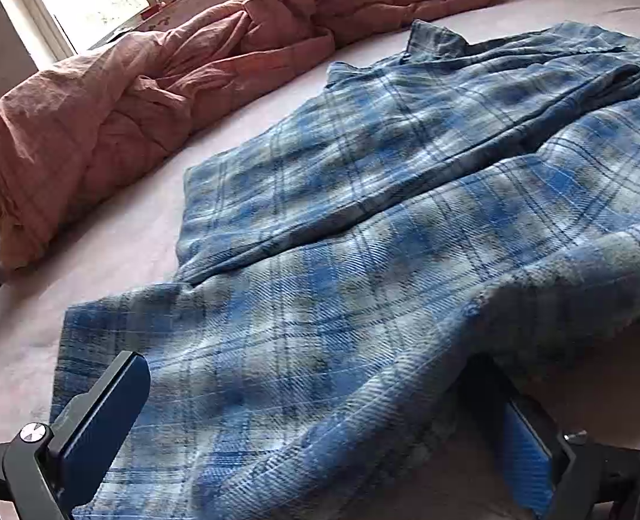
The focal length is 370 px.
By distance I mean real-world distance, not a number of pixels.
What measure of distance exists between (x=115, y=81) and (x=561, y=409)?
67.9 centimetres

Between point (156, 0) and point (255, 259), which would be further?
point (156, 0)

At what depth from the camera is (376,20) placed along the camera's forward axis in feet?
2.137

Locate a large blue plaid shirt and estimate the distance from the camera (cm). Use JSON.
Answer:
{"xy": [423, 232], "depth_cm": 16.5}

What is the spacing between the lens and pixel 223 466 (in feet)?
0.357

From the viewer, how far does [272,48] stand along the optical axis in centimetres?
65.8

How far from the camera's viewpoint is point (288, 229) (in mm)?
199

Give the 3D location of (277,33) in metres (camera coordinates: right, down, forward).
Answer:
(-0.081, -0.461, 0.643)

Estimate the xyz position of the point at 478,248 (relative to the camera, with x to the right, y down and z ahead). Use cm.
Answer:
(6.9, -0.5, 15.0)

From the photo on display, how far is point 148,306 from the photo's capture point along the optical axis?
0.178m

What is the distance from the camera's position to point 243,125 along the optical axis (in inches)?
20.42

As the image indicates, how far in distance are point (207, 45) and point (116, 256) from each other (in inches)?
19.89

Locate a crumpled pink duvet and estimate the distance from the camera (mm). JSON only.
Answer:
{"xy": [196, 47], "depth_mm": 611}

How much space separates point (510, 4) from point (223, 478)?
0.872 metres

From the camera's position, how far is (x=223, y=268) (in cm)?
19.6

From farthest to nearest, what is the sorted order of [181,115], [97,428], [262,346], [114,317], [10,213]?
1. [181,115]
2. [10,213]
3. [114,317]
4. [262,346]
5. [97,428]

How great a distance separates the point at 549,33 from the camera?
0.350m

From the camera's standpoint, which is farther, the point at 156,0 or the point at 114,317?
the point at 156,0

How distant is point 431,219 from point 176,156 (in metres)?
0.495

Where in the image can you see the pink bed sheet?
[622,397]
